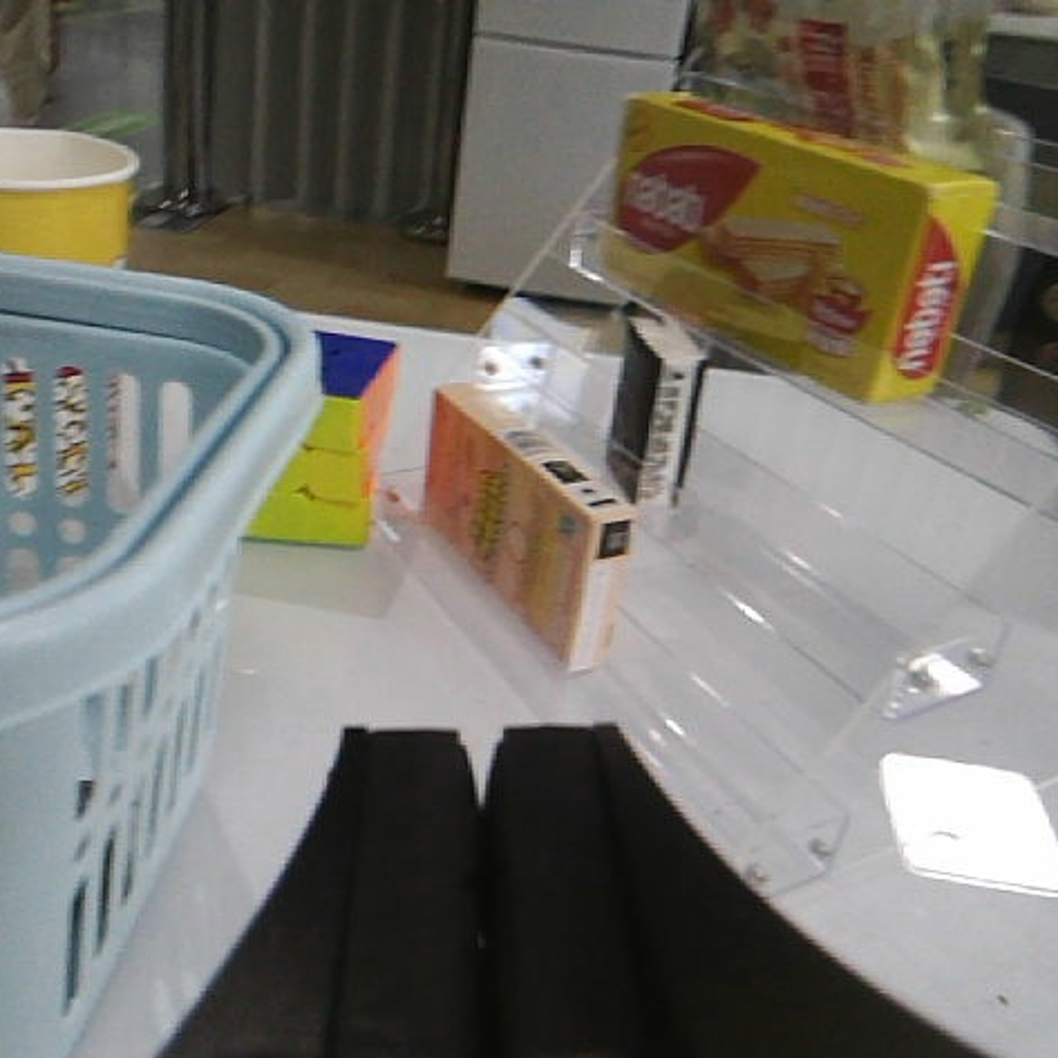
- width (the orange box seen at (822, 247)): 9.1 centimetres
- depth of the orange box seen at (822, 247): 45.6 centimetres
